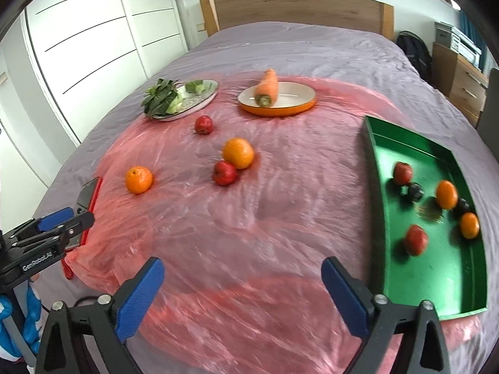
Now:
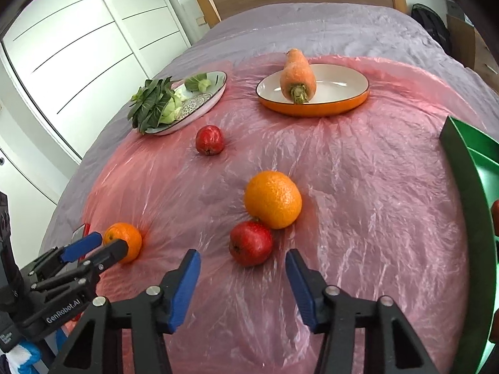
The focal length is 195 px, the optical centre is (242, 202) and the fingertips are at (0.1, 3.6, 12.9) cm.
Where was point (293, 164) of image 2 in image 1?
[252, 138]
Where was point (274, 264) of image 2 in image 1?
[236, 184]
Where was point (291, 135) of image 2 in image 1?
[253, 124]
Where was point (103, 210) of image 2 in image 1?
[120, 165]
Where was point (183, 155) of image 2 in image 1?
[184, 132]
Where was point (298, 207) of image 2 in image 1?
[251, 155]
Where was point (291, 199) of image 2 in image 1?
[247, 151]
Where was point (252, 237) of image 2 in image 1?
[224, 166]
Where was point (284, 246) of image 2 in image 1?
[242, 177]
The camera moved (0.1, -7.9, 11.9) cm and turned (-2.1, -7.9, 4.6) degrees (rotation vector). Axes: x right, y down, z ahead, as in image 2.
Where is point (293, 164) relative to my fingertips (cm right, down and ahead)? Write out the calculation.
In image 1: (252, 138)
Lens distortion: too large to triangulate
Depth by eye ≈ 16.6 cm
Right of the camera ≈ 4.5 cm
Down from the camera ≈ -3.4 cm
Offset = (right, down, depth) - fingertips = (4.5, -3.4, 16.6) - (0.1, 3.6, 12.9) = (4.4, -7.0, 3.7) cm
If I closed now, would that point be between the fingertips? no
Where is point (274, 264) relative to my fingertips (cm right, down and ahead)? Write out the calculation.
In image 1: (236, 184)
Lens distortion: small
Without the rotation = (236, 184) rotated by (2.1, 7.9, -4.6) degrees = (261, 176)
Shift in y = 176 - 264 = -88 px
Pixels from centre = 176 - 202 = -26 px
Depth = (focal length × move down - pixels from centre × move ahead) / shift = (195 × (-7.9) - (-26) × 11.9) / (-88) = (-1540.5 - (-309.4)) / (-88) = -1231.1 / (-88) = 14.0 cm
Right of the camera ≈ 2.4 cm
Down from the camera ≈ 4.7 cm
Offset = (right, down, depth) - fingertips = (2.4, 4.7, 14.0) - (0.1, 3.6, 12.9) = (2.3, 1.1, 1.1) cm
If I closed now, would that point be between the fingertips? maybe
